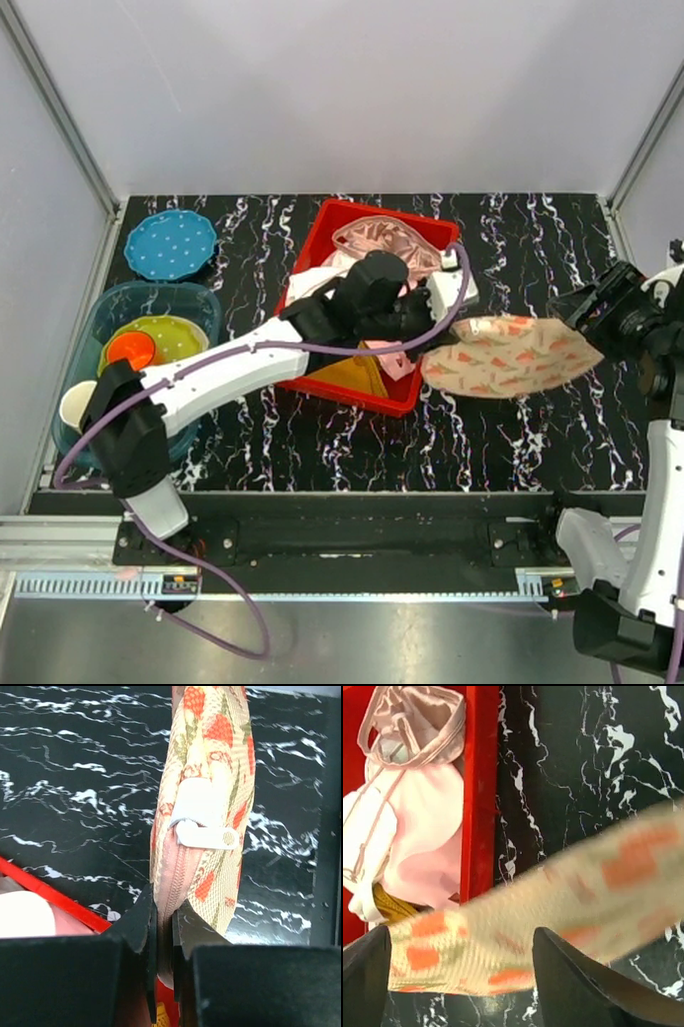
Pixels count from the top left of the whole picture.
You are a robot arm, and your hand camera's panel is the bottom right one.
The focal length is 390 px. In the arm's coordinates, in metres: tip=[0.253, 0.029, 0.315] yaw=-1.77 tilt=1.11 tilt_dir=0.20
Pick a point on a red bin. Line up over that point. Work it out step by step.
Red bin: at (482, 766)
Where the gripper would land: (651, 920)
Offset right in the image ≈ -0.166 m
Offset up in the image ≈ 0.187 m
Image right, in the arm's axes = (cos(yaw), sin(yaw)) = (cos(-1.77), sin(-1.77)) = (-0.198, -0.980)
Image up, in the arm's axes = (-sin(yaw), cos(yaw)) = (0.980, -0.198)
Move = offset right * image right + offset up * image up = -0.166 * (-0.198, -0.980) + 0.187 * (0.980, -0.198) = (0.216, 0.126) m
Target = tip + move = (0.253, 0.029) + (0.216, 0.126) = (0.469, 0.155) m
Length of the move = sqrt(0.216^2 + 0.126^2) = 0.250 m
Already lined up (within 0.02 m)? 0.250 >= 0.02, so no
